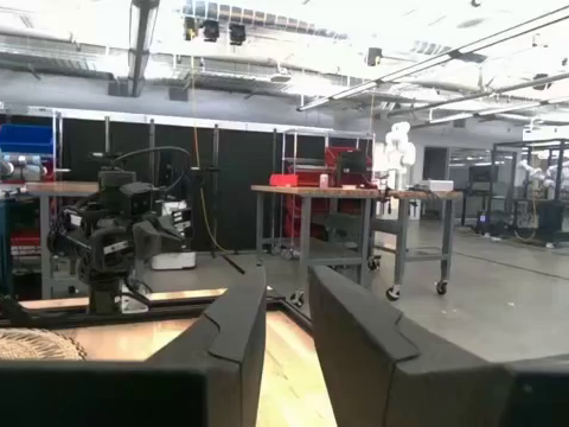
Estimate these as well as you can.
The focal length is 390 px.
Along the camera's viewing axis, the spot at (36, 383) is three centimetres out.
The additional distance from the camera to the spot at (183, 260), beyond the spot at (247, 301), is three hundred eighty-two centimetres.
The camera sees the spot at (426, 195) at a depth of three hundred nineteen centimetres.
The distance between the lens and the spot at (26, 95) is four hundred thirty-five centimetres.
